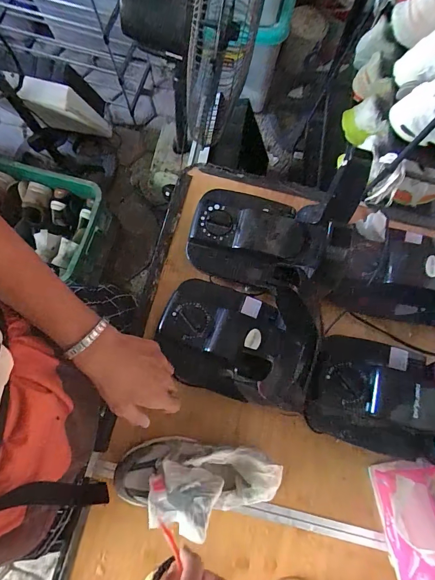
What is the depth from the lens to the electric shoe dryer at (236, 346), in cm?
58.1
